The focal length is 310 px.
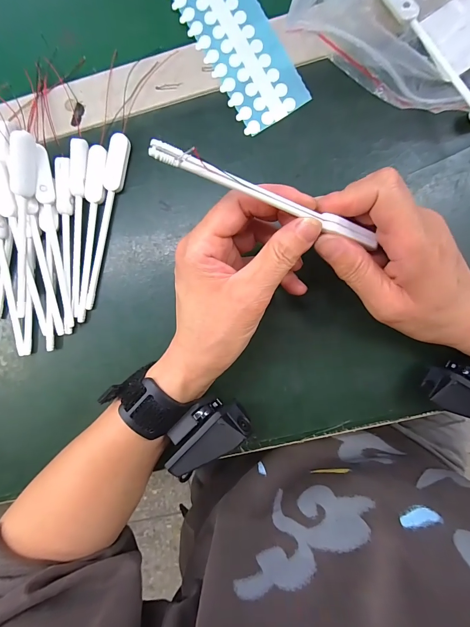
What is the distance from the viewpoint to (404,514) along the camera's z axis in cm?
23.2

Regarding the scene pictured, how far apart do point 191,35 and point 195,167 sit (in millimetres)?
189

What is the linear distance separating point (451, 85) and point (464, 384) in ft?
0.703

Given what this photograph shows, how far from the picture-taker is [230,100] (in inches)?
10.11

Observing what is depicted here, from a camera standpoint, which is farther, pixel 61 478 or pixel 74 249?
pixel 74 249

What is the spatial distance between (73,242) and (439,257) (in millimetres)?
269

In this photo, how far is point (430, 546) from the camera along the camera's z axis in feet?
0.697

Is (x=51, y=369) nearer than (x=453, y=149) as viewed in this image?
No

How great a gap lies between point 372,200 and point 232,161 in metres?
0.138

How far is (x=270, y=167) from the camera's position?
0.852ft

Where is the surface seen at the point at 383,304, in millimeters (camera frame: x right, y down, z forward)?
(90, -5, 191)

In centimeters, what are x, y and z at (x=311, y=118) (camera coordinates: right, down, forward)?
(6.2, -15.8, 25.4)

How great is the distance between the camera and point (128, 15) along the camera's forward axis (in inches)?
10.20

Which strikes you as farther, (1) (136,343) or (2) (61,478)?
(1) (136,343)

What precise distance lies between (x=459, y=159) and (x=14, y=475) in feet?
1.540

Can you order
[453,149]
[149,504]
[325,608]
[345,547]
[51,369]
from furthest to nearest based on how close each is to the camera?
1. [149,504]
2. [51,369]
3. [453,149]
4. [345,547]
5. [325,608]

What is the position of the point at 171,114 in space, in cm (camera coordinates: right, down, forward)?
(-5.3, -16.5, 26.1)

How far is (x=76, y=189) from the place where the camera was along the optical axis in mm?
259

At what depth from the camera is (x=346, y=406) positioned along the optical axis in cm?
26.7

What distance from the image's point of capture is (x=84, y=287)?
0.270m

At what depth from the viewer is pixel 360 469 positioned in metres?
0.278

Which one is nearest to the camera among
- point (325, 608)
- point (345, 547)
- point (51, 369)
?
point (325, 608)

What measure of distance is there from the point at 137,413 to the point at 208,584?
119 millimetres
